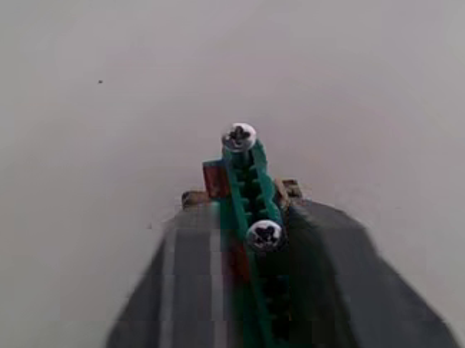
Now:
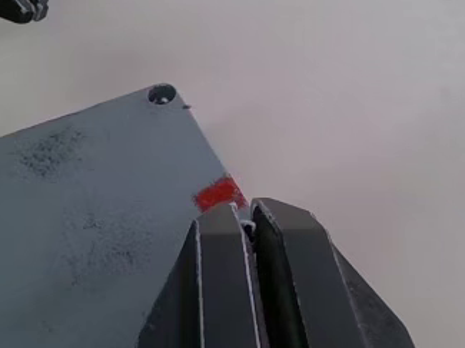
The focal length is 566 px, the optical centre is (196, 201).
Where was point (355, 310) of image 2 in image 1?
on the gripper
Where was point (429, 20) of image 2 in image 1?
out of view
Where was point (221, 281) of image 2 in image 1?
on the gripper
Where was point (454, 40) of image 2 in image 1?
out of view
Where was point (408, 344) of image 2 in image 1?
on the gripper
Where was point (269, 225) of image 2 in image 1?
on the gripper
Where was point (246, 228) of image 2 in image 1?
on the gripper
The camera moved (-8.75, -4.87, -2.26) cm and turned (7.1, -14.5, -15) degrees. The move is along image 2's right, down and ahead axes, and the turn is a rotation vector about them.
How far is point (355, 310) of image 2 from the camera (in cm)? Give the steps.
Same point in image 1: it moves with the camera, so can't triangulate
Estimated depth ≈ 6.6 cm
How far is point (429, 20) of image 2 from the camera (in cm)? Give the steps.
Same point in image 1: out of view, so can't triangulate
Estimated depth ≈ 25.9 cm
